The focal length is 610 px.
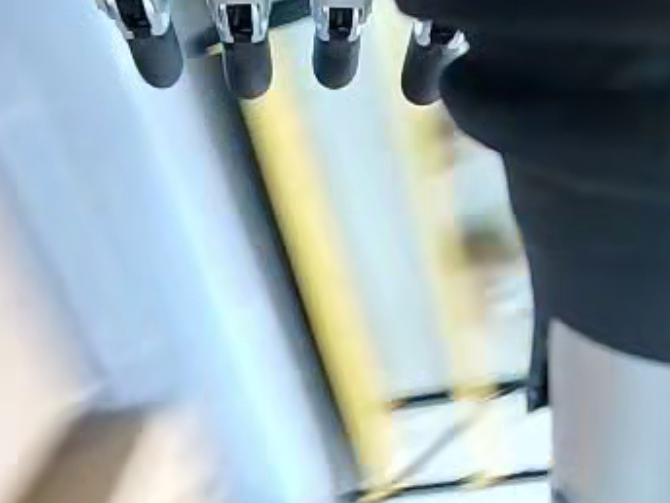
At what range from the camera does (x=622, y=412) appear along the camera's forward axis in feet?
0.224

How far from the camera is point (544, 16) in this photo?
0.178 feet

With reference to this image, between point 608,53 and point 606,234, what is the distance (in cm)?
1.7

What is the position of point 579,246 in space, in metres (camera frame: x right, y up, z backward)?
(0.024, 0.001, -0.063)

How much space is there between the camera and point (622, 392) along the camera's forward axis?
2.65 inches

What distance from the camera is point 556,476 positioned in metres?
0.080

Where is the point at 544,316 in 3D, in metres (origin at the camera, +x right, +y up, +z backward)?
(0.023, -0.007, -0.071)

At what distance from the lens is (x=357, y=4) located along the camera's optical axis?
157 millimetres

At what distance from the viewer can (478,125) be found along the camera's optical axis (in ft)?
0.213

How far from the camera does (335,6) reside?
15.8 centimetres

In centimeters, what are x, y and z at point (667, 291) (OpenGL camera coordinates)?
(3.0, -0.4, -6.0)

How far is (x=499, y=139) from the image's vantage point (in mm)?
63

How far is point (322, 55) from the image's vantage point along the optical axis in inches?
7.10
